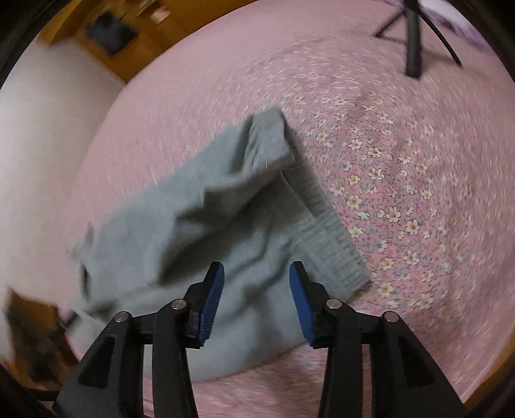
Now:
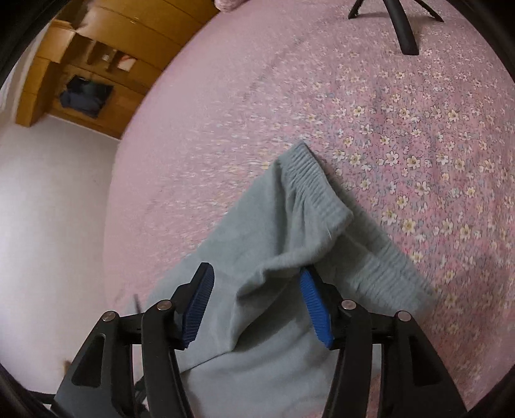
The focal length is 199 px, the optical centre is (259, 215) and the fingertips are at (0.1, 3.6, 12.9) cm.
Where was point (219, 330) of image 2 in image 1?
[151, 259]
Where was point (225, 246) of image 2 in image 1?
[182, 182]
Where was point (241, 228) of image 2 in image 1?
[201, 166]
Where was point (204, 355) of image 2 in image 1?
[132, 286]
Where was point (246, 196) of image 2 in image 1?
[215, 142]
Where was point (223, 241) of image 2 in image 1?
[182, 177]
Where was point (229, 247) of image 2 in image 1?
[185, 183]
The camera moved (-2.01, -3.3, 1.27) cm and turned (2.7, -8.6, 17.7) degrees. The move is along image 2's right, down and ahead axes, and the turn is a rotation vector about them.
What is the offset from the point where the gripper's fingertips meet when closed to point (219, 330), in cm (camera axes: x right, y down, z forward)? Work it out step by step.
In image 1: (151, 259)
Lens distortion: too large to triangulate
Estimated depth ≈ 16.9 cm
Right of the camera ≈ -4.0 cm
Down from the camera ≈ 11.3 cm
Offset = (right, down, depth) - fingertips = (-4.0, 11.3, 16.9) - (0.1, 3.6, 12.9) = (-4.1, 7.7, 4.0) cm
Between the fingers? no
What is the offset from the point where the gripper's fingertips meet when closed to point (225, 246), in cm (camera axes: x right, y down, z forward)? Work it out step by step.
In image 1: (182, 182)
Lens distortion: small
Corrected for the turn = (182, 182) rotated by (-2.7, 8.6, -17.7) degrees = (210, 212)
Shift in y = 212 - 246 = -34 px
Pixels from centre = 212 - 215 = -3 px
Depth = (focal length · move down - pixels from centre · move ahead) / shift = (199 · (-3.3) - (-3) · 1.27) / (-34) = (-656.7 - (-3.81)) / (-34) = -652.89 / (-34) = 19.2 cm
Right of the camera = (x - centre x) · depth / focal length = (225 - 259) · 19.2 / 199 = -3.3 cm
Down from the camera = (y - centre y) · depth / focal length = (246 - 215) · 19.2 / 199 = 3.0 cm
Offset = (right, down, depth) - fingertips = (-3.3, 3.0, 19.2) - (0.1, 3.6, 12.9) = (-3.4, -0.6, 6.3) cm
Between the fingers? no
